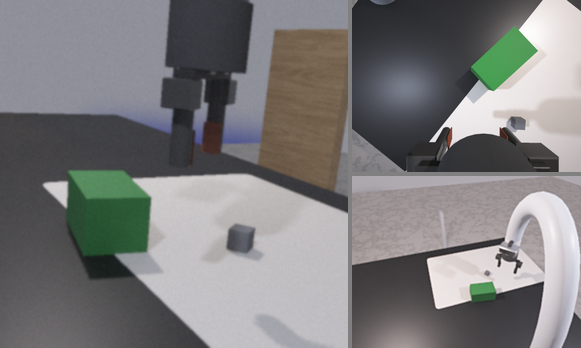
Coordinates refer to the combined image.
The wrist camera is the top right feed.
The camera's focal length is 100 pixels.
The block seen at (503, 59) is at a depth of 179 millimetres.
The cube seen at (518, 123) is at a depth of 211 millimetres.
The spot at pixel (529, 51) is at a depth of 178 millimetres.
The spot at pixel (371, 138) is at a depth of 241 millimetres.
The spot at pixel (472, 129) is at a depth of 234 millimetres.
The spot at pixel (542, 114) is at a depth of 230 millimetres.
